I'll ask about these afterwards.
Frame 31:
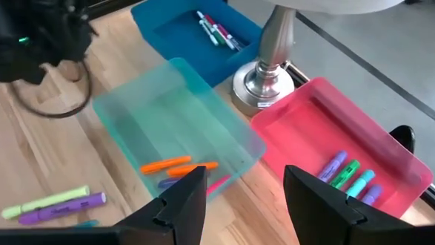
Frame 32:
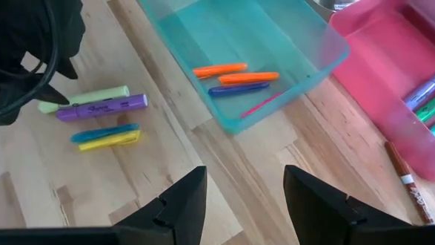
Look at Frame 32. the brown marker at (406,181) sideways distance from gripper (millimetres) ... 217 right
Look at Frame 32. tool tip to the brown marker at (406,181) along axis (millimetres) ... 163
